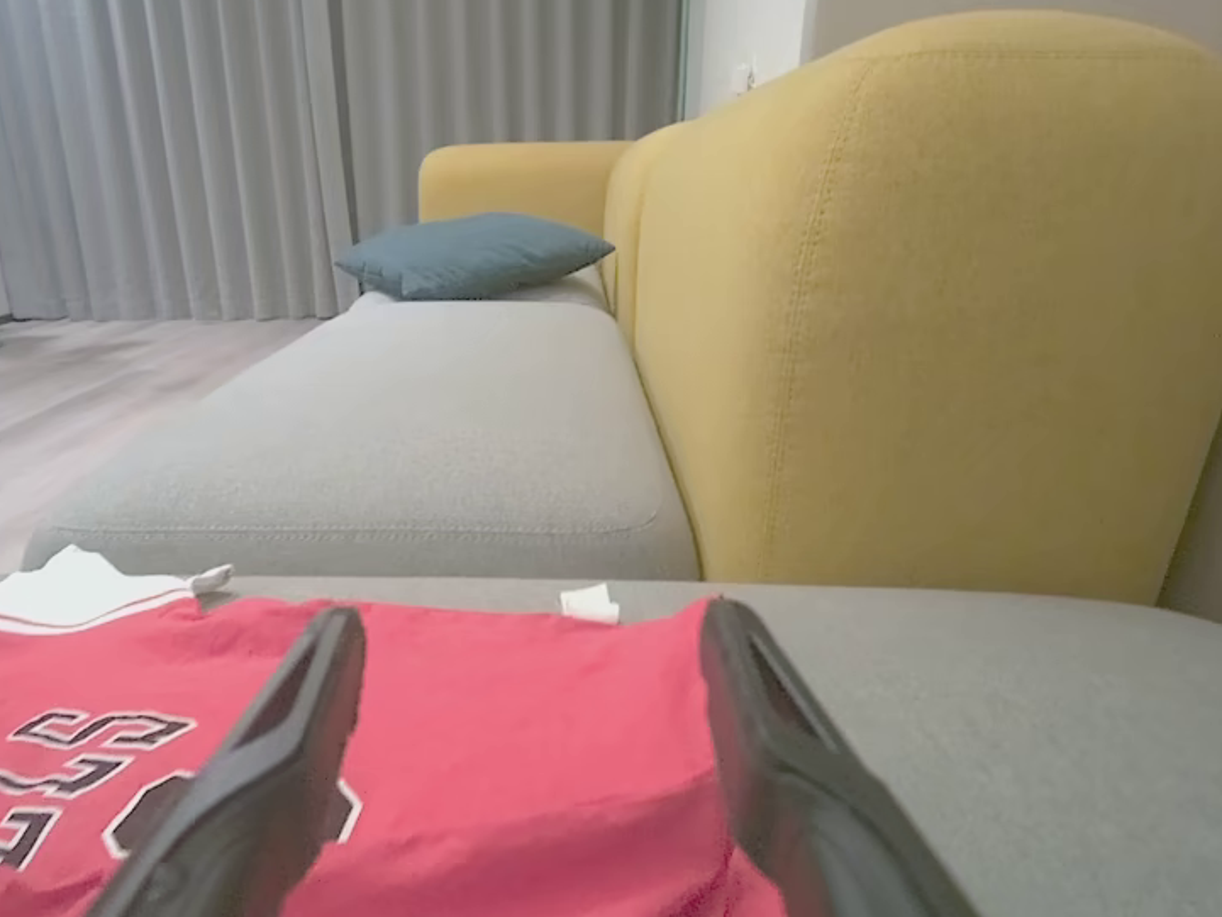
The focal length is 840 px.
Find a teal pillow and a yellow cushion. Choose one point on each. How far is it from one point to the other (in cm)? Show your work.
Teal pillow: pixel (494, 253), depth ≈ 167.8 cm
Yellow cushion: pixel (953, 227), depth ≈ 47.5 cm
Difference in the image plane ≈ 52.7 cm
Depth difference = 167.8 − 47.5 = 120.3 cm
Total distance = √(difference in the image plane² + depth difference²) = √(52.7² + 120.3²) = 131.3 cm
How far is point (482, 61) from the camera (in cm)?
331.9
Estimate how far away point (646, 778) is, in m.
0.285
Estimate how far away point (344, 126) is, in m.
3.451
